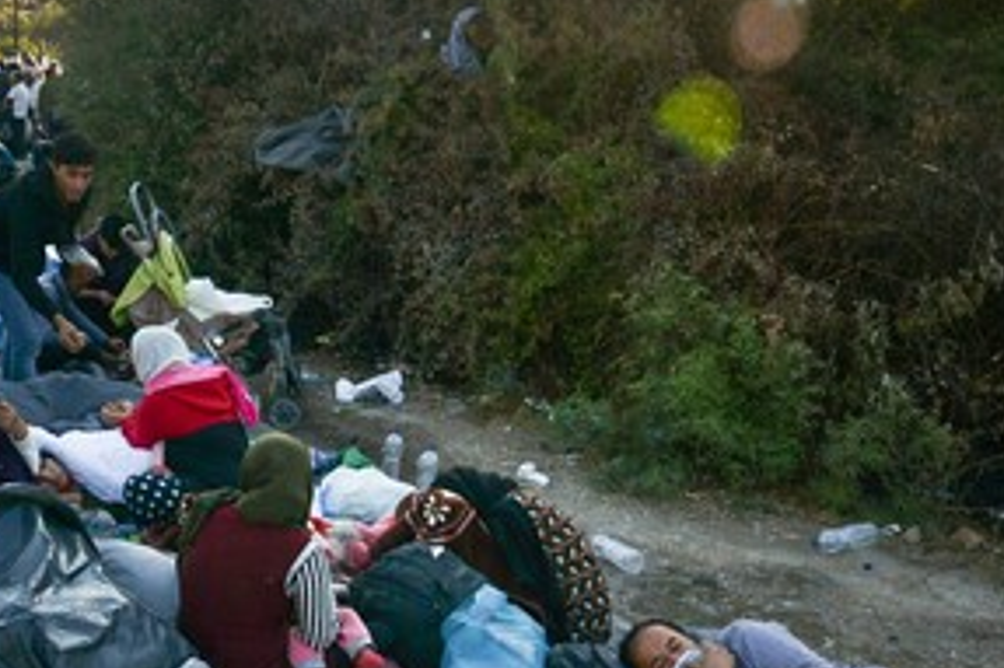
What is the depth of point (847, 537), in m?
6.891
